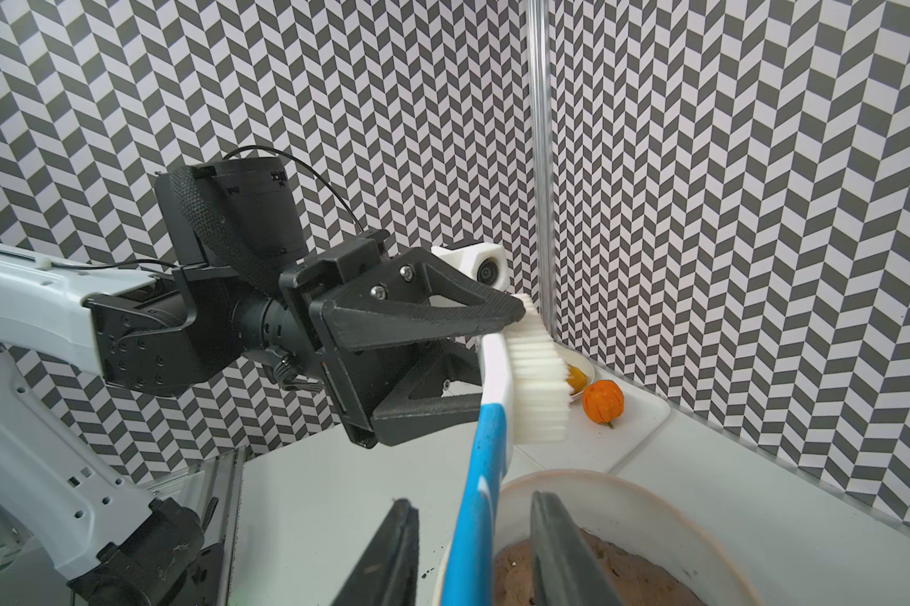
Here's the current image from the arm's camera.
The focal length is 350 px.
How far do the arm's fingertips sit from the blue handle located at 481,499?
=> 1.4cm away.
